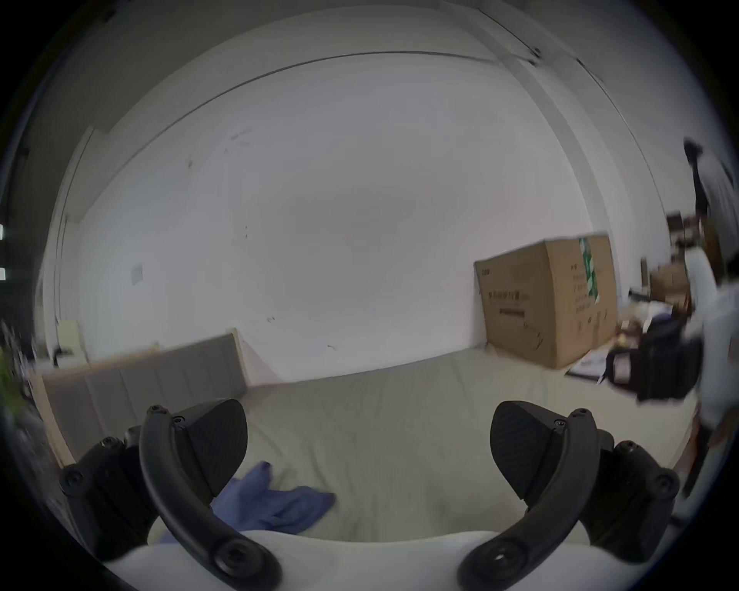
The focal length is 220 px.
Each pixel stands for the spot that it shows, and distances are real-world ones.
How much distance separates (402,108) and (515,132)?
0.939m

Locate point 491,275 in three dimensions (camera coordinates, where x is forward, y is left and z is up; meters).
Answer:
(1.053, -0.651, 0.112)

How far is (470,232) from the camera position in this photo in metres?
1.214

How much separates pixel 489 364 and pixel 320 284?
970 mm

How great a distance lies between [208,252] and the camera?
1.201 metres

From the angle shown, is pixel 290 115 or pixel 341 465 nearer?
pixel 341 465

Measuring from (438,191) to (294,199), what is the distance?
892 millimetres

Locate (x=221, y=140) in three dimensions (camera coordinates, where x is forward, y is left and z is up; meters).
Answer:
(1.211, 1.220, 1.281)

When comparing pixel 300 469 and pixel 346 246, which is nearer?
pixel 300 469

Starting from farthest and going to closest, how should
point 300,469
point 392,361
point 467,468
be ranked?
1. point 392,361
2. point 300,469
3. point 467,468

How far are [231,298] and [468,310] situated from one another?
1.461 meters

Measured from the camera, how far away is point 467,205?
1.210 metres

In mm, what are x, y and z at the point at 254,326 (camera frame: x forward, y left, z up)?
(1203, 702, -181)

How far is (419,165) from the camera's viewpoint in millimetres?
1210

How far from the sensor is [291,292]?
47.63 inches

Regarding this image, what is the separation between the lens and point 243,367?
1.151m

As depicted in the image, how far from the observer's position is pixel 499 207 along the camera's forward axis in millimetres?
1205

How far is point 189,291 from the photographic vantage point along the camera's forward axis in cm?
119.4

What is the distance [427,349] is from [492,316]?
419 mm

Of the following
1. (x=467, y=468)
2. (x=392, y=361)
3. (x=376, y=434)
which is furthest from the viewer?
(x=392, y=361)

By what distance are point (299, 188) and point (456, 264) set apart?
3.496ft

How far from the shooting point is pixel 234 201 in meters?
1.207
